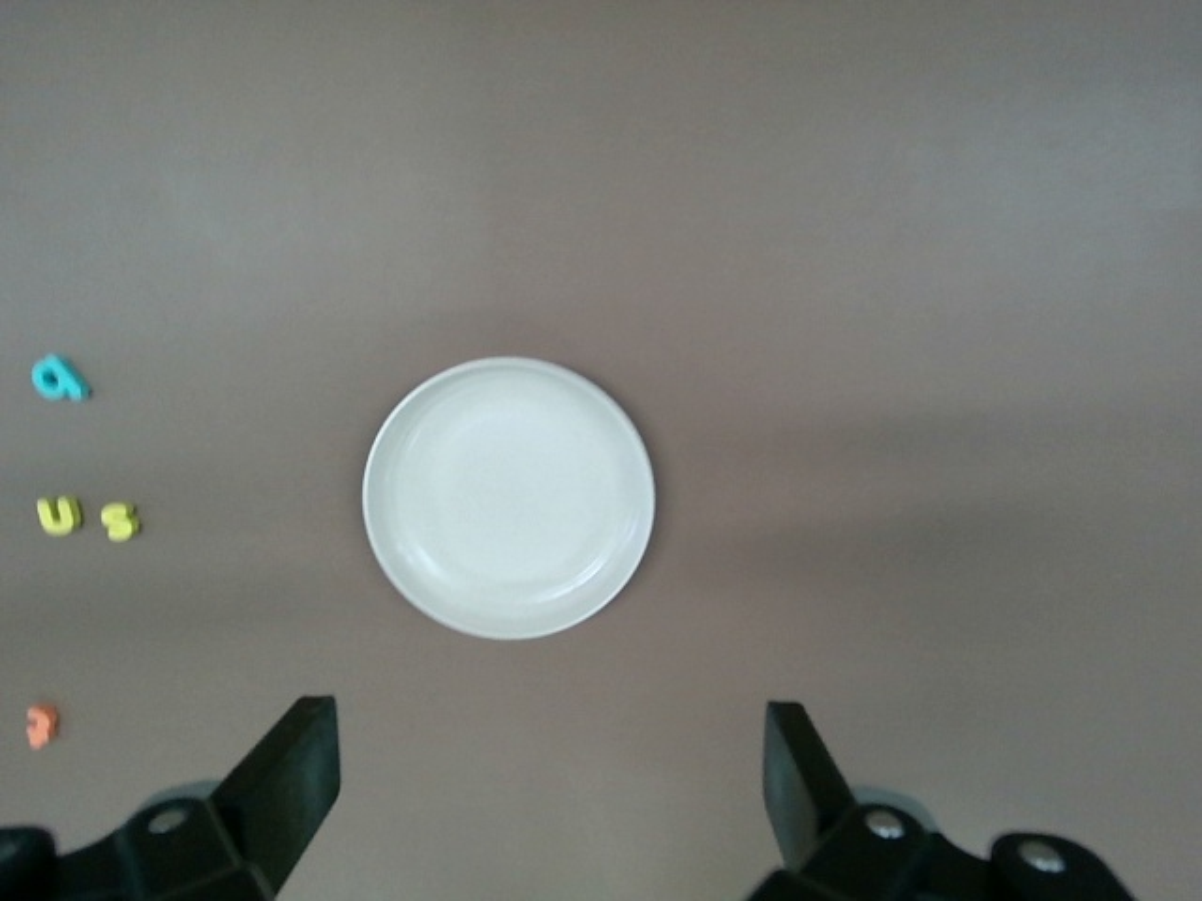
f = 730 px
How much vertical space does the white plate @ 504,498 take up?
18 mm.
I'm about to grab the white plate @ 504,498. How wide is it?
199 mm.
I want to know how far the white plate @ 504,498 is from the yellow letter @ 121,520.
275 mm.
